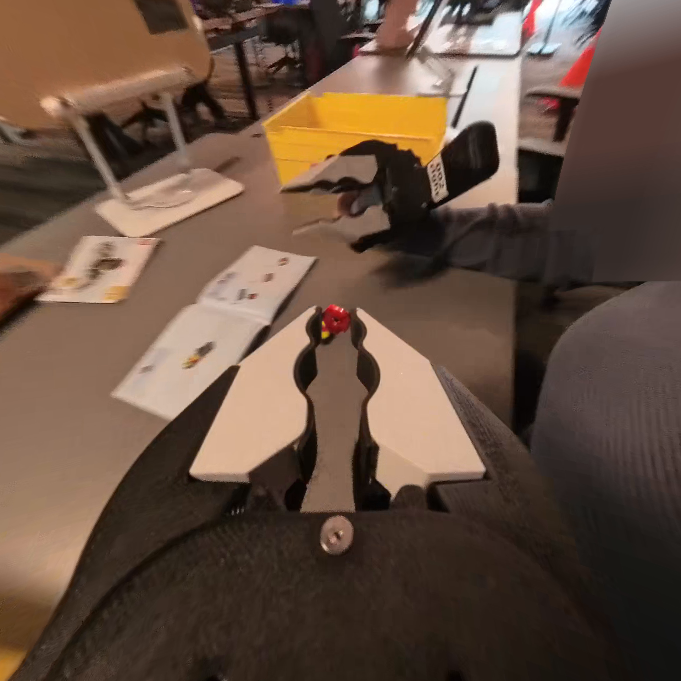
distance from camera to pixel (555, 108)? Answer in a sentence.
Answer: The image puts pixel (555, 108) at a depth of 2833 mm.
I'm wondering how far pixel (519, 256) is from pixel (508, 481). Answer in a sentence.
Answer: The actual distance between pixel (508, 481) and pixel (519, 256) is close to 384 mm.
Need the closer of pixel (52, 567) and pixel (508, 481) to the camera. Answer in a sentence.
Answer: From the camera's viewpoint, the closer of pixel (52, 567) and pixel (508, 481) is pixel (508, 481).
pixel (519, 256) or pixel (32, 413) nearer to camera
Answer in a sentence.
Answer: Weighing pixel (519, 256) against pixel (32, 413) for camera distance, the nearer is pixel (32, 413).
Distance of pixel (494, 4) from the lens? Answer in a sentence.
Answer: Looking through the camera, pixel (494, 4) is about 2284 mm away.
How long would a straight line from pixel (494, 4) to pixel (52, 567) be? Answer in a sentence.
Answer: The straight-line distance between pixel (494, 4) and pixel (52, 567) is 3807 mm.
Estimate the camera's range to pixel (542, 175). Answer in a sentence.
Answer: Along the camera's viewing axis, pixel (542, 175) is 894 mm out.
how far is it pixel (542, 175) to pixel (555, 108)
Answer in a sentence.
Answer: As the crow flies, pixel (542, 175) to pixel (555, 108) is 3031 mm.
